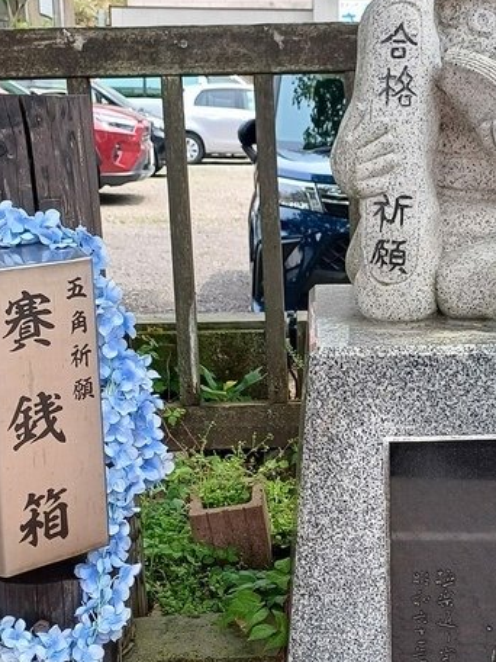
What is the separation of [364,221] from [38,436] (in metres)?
0.78

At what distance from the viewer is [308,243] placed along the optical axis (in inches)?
209

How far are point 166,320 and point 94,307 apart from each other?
203cm

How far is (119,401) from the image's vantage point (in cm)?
212

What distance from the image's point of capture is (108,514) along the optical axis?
2092mm

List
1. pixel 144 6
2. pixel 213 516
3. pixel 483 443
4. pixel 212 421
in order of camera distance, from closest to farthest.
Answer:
pixel 483 443, pixel 213 516, pixel 212 421, pixel 144 6

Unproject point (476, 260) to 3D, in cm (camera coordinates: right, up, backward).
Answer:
(46, 14, -224)

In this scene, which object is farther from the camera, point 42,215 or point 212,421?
point 212,421

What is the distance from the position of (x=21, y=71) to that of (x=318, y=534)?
1.90m

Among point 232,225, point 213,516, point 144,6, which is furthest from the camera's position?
point 144,6

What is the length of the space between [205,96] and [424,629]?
15869 millimetres

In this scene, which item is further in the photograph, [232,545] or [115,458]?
[232,545]

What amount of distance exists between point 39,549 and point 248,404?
1.64m

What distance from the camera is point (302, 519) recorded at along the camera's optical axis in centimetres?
203

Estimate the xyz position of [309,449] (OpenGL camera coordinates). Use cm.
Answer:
(11, -21, -201)

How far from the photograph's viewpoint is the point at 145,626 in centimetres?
258

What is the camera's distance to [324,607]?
6.63ft

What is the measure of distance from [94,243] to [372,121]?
60 cm

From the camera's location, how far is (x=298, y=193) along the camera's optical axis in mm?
5999

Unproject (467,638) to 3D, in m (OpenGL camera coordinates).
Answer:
(0.40, -0.56, -2.01)

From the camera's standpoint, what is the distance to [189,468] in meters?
3.46

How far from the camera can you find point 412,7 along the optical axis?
224 centimetres

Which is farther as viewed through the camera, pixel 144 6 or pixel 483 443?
pixel 144 6
